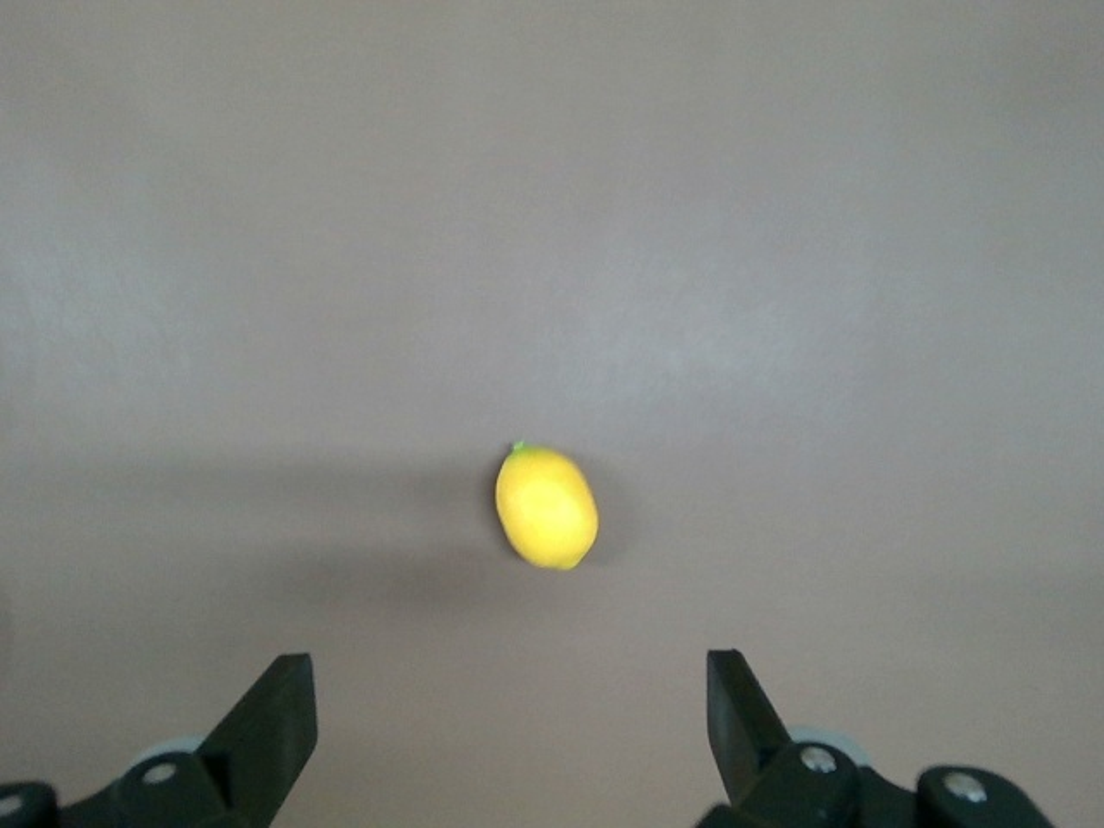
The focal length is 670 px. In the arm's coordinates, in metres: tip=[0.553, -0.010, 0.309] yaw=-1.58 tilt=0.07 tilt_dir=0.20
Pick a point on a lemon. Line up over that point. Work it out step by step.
Lemon: pixel (542, 492)
Going straight down, the gripper lands at: (542, 488)
Error right in the image ~ 0.000 m
Error up in the image ~ -0.003 m
Image right, in the arm's axes = (cos(yaw), sin(yaw)) = (cos(-1.58), sin(-1.58)) = (-0.009, -1.000)
Image up, in the arm's axes = (-sin(yaw), cos(yaw)) = (1.000, -0.009)
Move = error right * image right + error up * image up = 0.000 * (-0.009, -1.000) + (-0.003) * (1.000, -0.009) = (-0.003, 0.000) m
Target = tip + move = (0.553, -0.010) + (-0.003, 0.000) = (0.550, -0.010) m
Length of the move = sqrt((-0.003)**2 + 0.000**2) = 0.003 m
Lined up already (within 0.02 m)? 0.003 < 0.02, so yes
